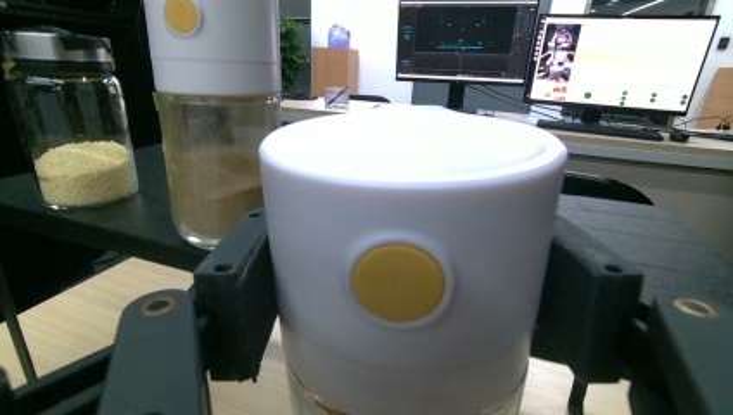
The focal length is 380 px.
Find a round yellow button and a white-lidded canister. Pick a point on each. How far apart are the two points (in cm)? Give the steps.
Round yellow button: pixel (398, 279), depth ≈ 6.0 cm
White-lidded canister: pixel (414, 191), depth ≈ 5.5 cm
Offset across the image ≈ 1.4 cm
Depth offset = 6.0 - 5.5 = 0.5 cm
Distance = √(offset across the image² + depth offset²) = √(1.4² + 0.5²) = 1.5 cm
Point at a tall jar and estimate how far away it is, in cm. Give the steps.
Location: (63, 83)
Opposite edges: (53, 28), (85, 206)
Apparent size = √((85 - 53)² + (206 - 28)²) = 181 px
Actual size ≈ 10.7 cm
Distance from the camera = focal length · actual size / apparent size = 380 · 10.7 / 181 = 22.5 cm
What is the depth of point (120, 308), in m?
0.49
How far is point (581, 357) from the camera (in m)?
0.07
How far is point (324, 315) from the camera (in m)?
0.07
